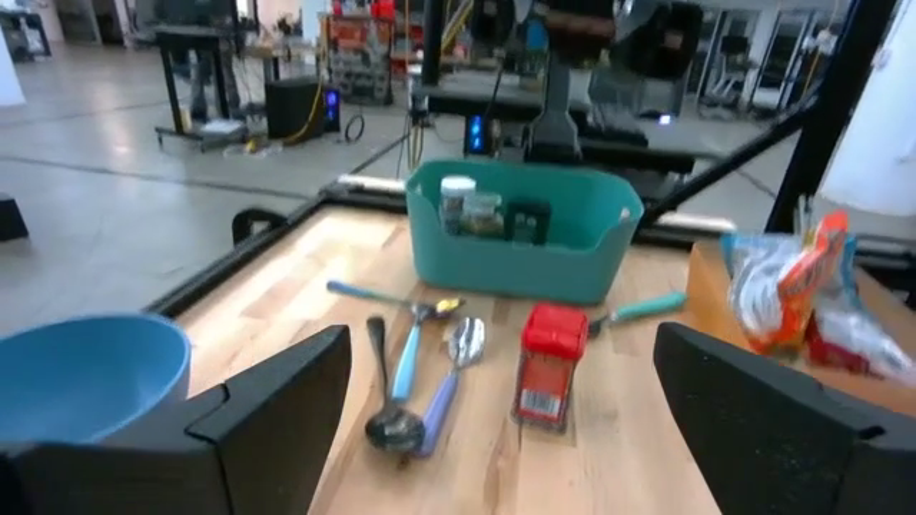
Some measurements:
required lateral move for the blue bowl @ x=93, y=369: Left
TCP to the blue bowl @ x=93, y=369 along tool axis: 205 mm
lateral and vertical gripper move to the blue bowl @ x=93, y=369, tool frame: Left 294 mm; down 143 mm
